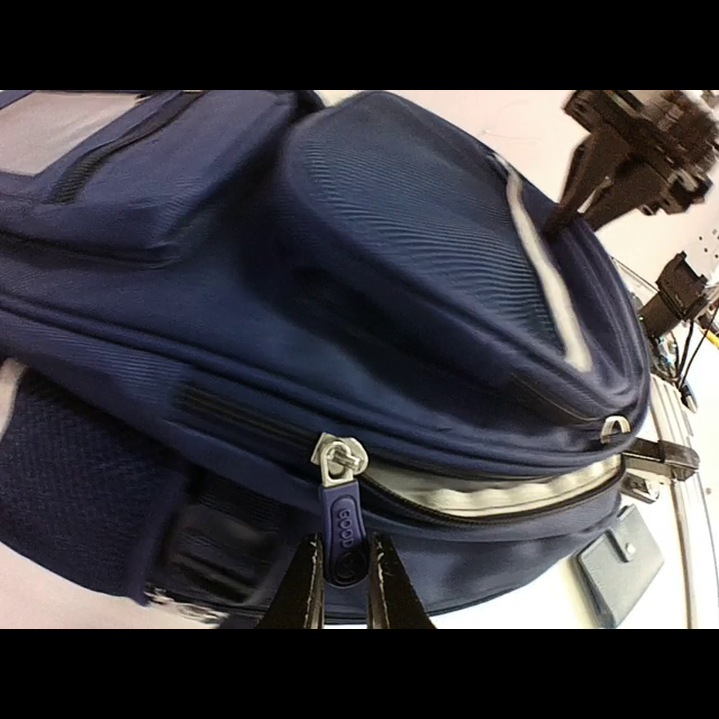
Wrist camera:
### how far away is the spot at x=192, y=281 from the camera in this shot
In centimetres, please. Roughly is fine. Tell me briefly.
I'd estimate 9 cm.

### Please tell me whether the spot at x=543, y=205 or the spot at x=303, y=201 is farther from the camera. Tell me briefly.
My answer is the spot at x=543, y=205.

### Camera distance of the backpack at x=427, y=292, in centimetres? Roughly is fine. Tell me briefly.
The camera is 9 cm from the backpack at x=427, y=292.

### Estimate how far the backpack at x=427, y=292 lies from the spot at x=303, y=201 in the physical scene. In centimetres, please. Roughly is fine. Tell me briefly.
4 cm or so.

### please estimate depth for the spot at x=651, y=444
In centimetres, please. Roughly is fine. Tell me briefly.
Somewhere near 27 cm.

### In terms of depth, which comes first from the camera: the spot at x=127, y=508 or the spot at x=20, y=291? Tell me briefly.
The spot at x=20, y=291, by the look of it.

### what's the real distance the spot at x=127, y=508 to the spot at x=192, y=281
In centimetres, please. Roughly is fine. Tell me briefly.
Approximately 7 cm.

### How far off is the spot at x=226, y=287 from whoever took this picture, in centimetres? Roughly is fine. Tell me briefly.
Its depth is about 9 cm.

